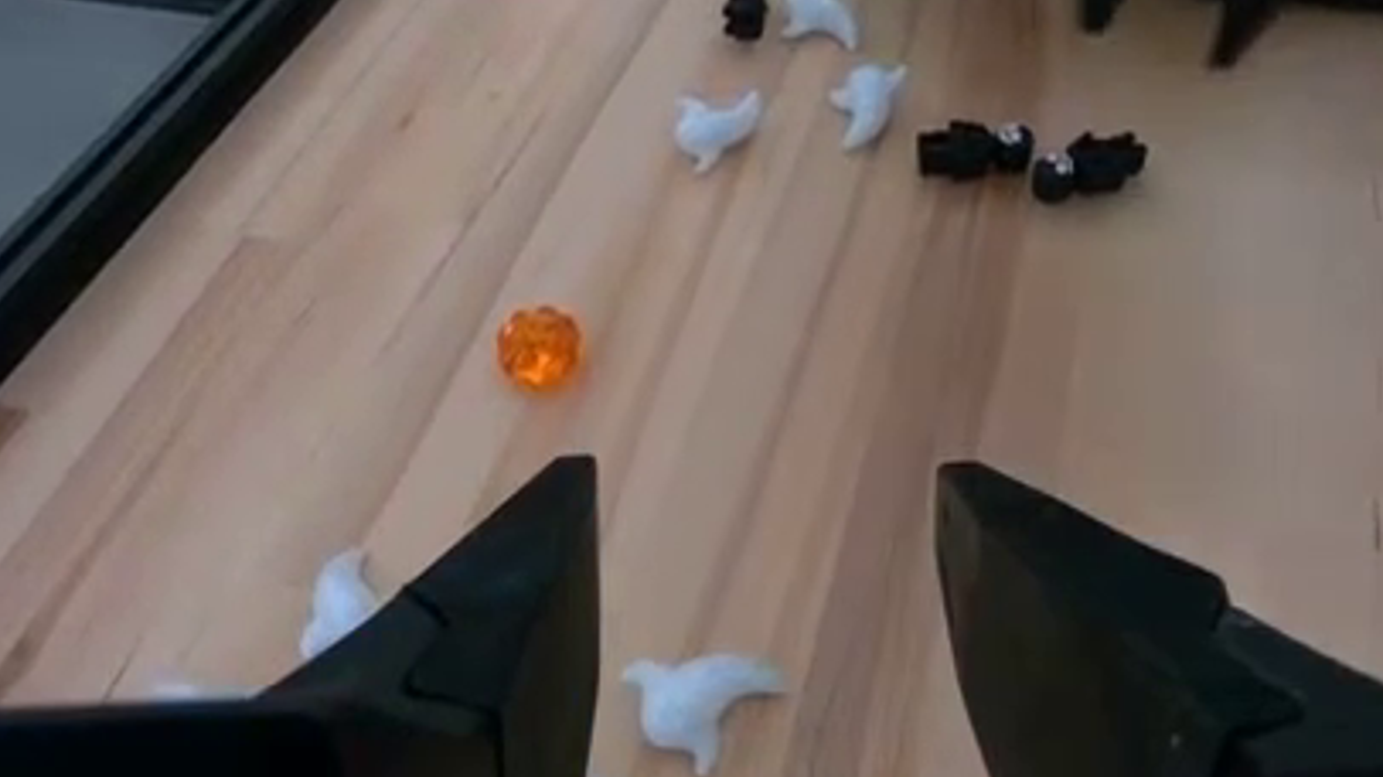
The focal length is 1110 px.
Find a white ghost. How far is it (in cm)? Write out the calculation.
Pixel: (689, 690)
Endpoints: (649, 741), (727, 655)
Span in the image = √((727 - 649)² + (741 - 655)²) = 116 px
True span ≈ 2.4 cm
Distance = focal length × true span / span in the image = 1110 × 2.4 / 116 = 23.0 cm
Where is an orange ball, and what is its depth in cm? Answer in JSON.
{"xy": [539, 339], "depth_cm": 30.0}
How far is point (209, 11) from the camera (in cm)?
204.5
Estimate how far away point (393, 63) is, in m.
0.405
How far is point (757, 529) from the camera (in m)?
0.266
